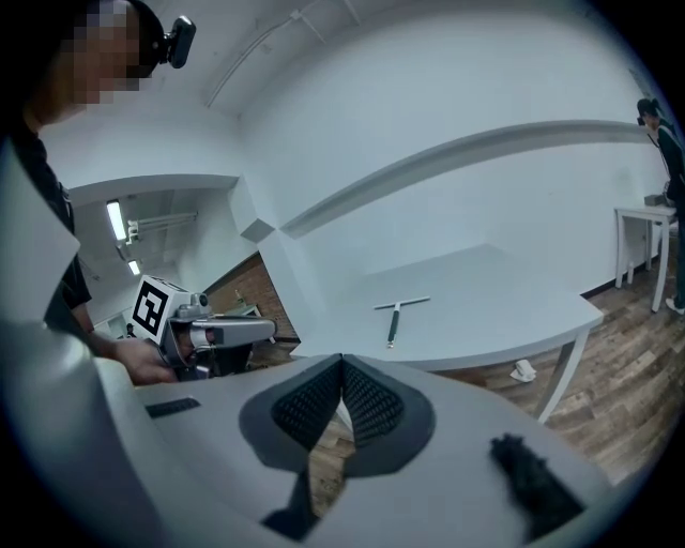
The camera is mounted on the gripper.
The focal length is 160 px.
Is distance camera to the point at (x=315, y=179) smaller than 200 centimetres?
yep
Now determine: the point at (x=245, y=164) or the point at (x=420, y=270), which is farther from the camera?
I think the point at (x=245, y=164).
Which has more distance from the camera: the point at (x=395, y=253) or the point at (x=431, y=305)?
The point at (x=395, y=253), by depth.
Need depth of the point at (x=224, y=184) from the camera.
Close to 130 centimetres.
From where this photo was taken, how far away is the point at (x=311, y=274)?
173 centimetres from the camera.
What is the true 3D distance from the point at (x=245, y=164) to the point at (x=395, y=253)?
I get 176 centimetres.
